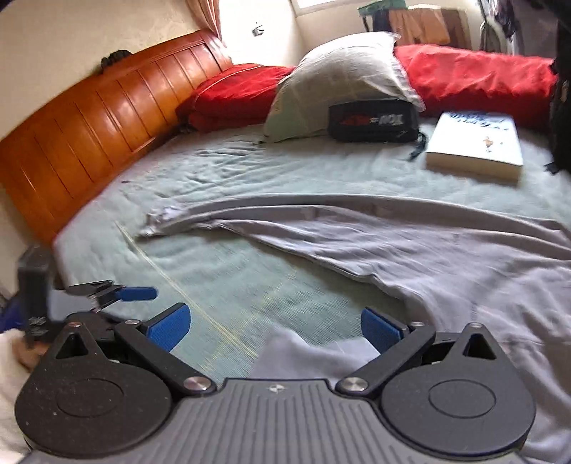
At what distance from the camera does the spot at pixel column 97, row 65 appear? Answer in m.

0.882 m

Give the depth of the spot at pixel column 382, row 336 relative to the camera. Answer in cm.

10.6 cm

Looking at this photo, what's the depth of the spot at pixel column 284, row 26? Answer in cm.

184.5 cm

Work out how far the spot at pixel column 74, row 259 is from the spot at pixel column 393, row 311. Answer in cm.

78.2 cm

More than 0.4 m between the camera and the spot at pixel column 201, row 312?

no

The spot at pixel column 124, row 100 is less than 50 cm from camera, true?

no

